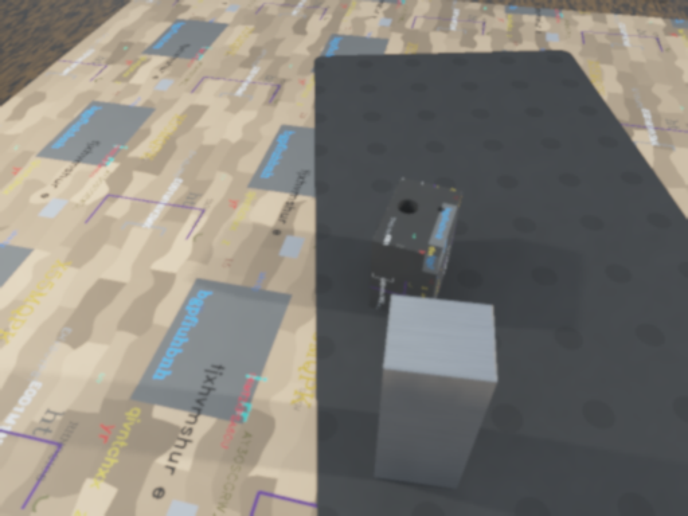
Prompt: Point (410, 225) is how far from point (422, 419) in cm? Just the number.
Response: 12.6

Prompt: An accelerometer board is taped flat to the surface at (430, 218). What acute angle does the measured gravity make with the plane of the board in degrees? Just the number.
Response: 89

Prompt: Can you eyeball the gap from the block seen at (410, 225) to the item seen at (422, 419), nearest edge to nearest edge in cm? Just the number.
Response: 6.6

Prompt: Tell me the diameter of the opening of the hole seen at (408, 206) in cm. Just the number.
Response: 1.3

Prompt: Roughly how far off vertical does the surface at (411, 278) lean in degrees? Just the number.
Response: 0

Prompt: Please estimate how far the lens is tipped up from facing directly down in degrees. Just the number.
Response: 43

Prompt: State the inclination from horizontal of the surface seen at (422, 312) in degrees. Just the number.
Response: 0

